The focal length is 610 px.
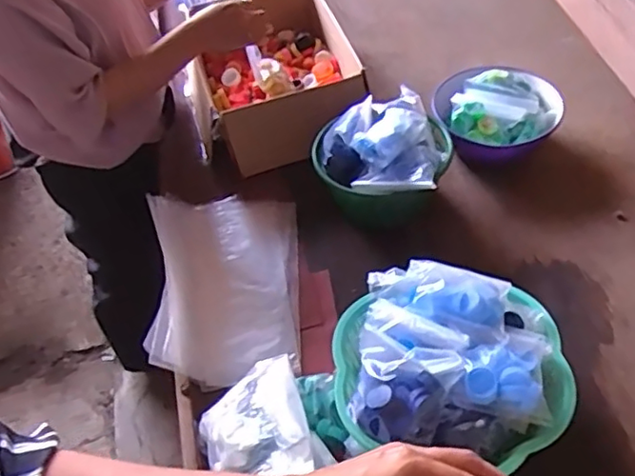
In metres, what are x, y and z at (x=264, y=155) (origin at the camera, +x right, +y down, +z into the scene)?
(-0.091, -0.140, 1.036)

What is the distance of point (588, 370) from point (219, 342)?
466 mm

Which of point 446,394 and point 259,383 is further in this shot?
point 259,383

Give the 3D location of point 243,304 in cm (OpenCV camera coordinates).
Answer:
(-10.3, 9.2, 84.6)

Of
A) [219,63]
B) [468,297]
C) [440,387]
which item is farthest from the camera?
[219,63]

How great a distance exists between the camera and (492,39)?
49.05 inches

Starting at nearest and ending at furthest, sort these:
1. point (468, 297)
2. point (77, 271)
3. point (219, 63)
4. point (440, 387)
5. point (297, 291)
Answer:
point (440, 387)
point (468, 297)
point (297, 291)
point (219, 63)
point (77, 271)

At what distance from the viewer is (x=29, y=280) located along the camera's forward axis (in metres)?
1.860

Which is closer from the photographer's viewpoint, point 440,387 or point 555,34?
point 440,387

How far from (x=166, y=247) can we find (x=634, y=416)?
2.091 ft

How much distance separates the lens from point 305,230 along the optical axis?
3.157ft

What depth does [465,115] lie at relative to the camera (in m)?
0.960

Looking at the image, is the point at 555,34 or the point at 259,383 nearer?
the point at 259,383

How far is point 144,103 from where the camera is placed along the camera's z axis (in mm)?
903

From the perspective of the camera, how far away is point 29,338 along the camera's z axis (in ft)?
5.994

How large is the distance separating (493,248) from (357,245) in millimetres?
205

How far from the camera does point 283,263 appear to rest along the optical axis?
2.915ft

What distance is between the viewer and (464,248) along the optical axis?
0.902m

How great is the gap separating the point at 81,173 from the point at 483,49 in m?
0.821

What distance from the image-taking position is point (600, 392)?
71.6cm

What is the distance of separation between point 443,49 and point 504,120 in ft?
1.282

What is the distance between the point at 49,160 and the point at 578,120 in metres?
0.907

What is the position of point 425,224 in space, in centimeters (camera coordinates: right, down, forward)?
(16.4, -2.1, 92.1)
